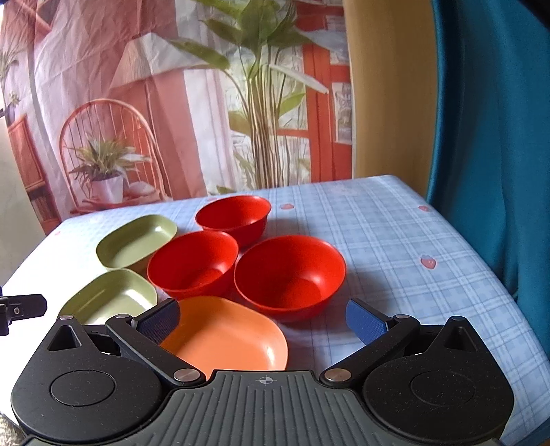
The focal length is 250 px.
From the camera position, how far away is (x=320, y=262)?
0.31 metres

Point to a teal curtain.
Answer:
(488, 137)

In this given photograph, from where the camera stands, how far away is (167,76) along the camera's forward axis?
1.713ft

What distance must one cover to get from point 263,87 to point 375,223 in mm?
400

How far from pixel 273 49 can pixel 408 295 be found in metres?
0.57

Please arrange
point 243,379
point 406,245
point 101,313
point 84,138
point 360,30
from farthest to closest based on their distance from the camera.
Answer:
point 84,138 > point 360,30 > point 406,245 > point 101,313 > point 243,379

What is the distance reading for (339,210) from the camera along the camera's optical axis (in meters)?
0.46

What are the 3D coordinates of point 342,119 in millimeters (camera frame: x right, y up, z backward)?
(193, 290, -551)

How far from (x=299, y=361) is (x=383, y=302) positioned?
0.408ft

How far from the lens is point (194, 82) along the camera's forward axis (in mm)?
533

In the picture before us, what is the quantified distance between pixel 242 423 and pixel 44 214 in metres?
1.23

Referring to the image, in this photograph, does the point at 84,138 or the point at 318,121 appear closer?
the point at 318,121

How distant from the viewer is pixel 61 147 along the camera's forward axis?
63.9 cm

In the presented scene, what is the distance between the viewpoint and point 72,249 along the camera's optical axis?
1.557ft

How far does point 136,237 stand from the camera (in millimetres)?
465

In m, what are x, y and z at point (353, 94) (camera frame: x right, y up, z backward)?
(0.215, 0.345, -0.512)

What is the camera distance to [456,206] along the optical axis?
1.264 feet

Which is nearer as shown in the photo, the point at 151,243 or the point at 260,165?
the point at 151,243
